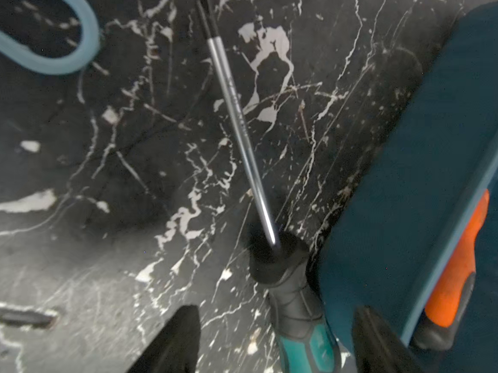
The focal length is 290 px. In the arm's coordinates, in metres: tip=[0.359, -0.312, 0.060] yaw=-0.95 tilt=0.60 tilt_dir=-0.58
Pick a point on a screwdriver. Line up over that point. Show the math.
Screwdriver: pixel (309, 348)
Spot straight below the gripper: (224, 250)
Offset right in the image ≈ 0.029 m
Offset up in the image ≈ -0.044 m
Image right, in the arm's axes = (cos(yaw), sin(yaw)) = (cos(-0.95), sin(-0.95)) = (0.582, -0.813)
Image up, in the arm's axes = (-sin(yaw), cos(yaw)) = (0.813, 0.582)
Move = offset right × image right + offset up × image up = 0.029 × (0.582, -0.813) + (-0.044) × (0.813, 0.582) = (-0.019, -0.049) m
Goal = tip + move = (0.359, -0.312) + (-0.019, -0.049) = (0.340, -0.361) m
Length of the move = √((-0.019)² + (-0.049)²) = 0.053 m
Lined up to begin with (within 0.02 m)? 0.053 ≥ 0.02, so no
